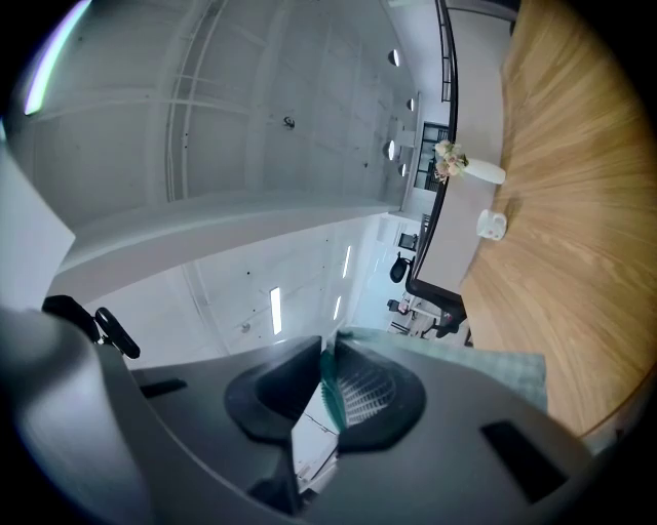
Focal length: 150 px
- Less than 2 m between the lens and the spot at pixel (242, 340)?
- No.
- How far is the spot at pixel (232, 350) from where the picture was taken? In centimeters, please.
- Approx. 294.6 cm.
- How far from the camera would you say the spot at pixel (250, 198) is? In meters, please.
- Approx. 2.297 m.
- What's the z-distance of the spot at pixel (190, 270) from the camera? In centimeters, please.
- Approx. 181.3 cm.
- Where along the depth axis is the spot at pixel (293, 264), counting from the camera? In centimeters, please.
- Approx. 390.1 cm.
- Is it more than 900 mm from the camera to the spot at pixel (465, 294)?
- No.
